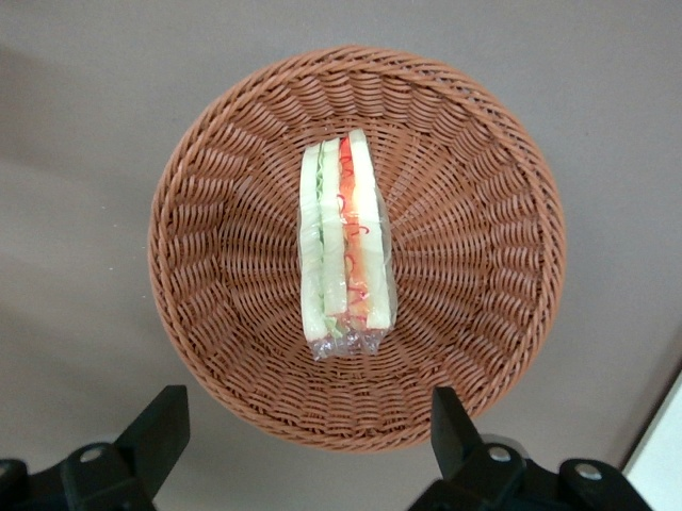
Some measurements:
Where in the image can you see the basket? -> (x=229, y=193)
